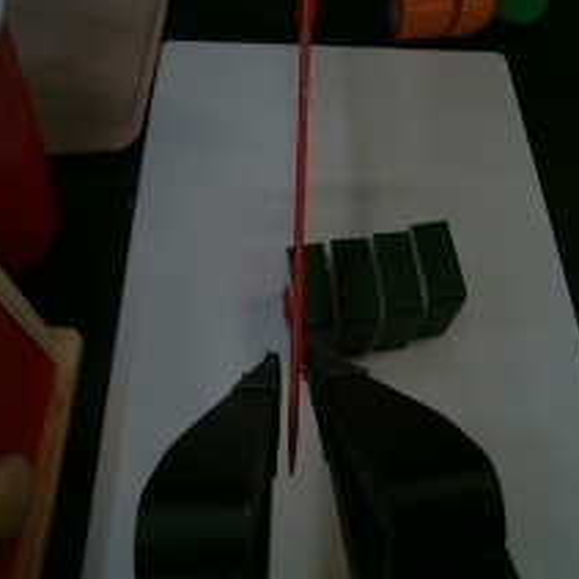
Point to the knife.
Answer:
(300, 196)

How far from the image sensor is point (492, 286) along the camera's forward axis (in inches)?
9.85

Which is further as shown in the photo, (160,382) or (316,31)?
(316,31)

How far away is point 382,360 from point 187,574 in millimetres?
175

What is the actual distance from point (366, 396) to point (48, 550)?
0.176m

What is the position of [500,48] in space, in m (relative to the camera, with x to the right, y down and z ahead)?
(0.170, -0.146, 0.341)

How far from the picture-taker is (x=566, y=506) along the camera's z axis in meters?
0.202

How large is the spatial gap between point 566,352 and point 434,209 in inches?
3.82

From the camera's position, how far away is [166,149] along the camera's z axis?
0.954 feet

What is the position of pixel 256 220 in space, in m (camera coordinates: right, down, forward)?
(-0.021, -0.032, 0.267)

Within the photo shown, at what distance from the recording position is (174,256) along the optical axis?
25.6cm

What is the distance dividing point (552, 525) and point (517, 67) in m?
0.258

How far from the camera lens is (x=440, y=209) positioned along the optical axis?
27.3cm

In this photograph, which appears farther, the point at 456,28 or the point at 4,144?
the point at 456,28

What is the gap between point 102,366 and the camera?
0.230 meters

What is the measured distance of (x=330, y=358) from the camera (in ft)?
0.407

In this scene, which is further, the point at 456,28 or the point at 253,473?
the point at 456,28

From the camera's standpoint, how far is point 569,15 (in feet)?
1.175
